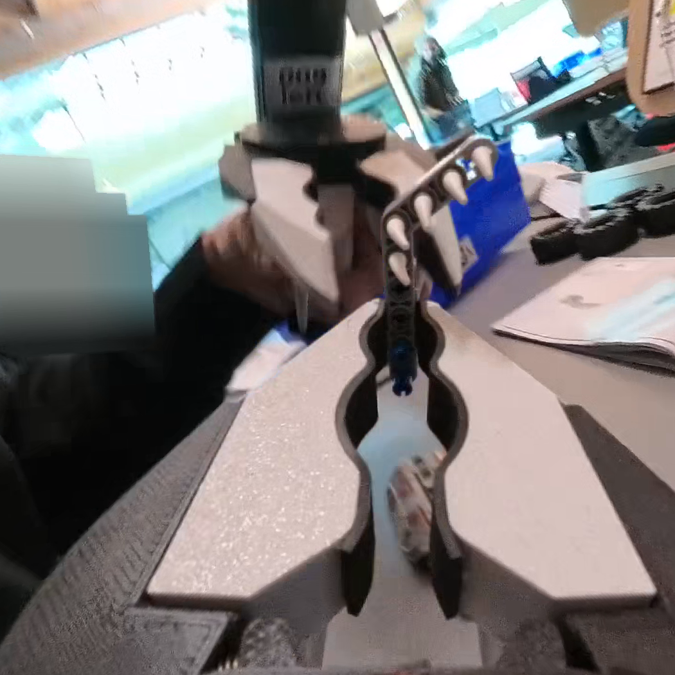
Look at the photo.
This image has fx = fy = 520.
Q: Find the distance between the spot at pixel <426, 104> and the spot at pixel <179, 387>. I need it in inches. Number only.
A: 166.9
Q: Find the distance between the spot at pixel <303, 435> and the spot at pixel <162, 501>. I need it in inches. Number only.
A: 0.9
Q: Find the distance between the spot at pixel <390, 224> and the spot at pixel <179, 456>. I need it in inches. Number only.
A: 2.6
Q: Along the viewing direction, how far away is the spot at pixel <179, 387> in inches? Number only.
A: 14.6
